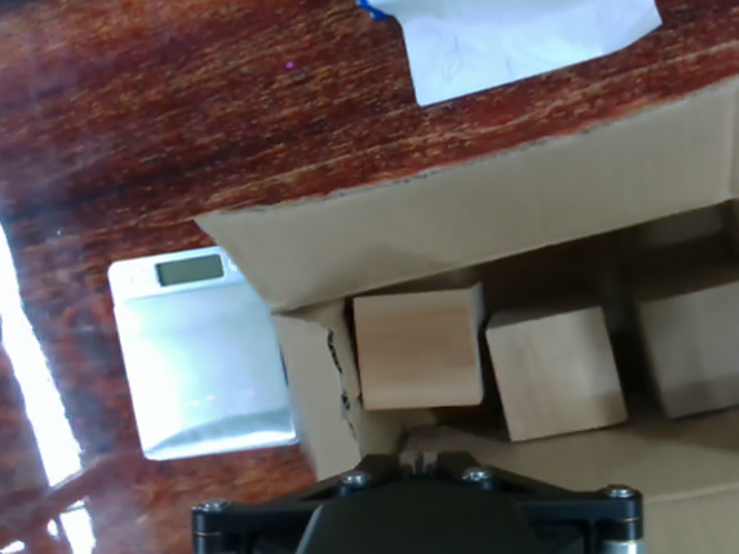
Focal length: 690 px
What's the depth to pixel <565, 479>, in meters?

0.298 meters

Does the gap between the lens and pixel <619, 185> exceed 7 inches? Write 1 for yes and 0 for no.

1

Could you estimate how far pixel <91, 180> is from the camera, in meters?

0.456 meters

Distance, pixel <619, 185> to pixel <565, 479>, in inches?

5.5 inches

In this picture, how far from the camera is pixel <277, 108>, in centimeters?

42.3 centimeters

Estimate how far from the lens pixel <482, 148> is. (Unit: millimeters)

397 millimeters

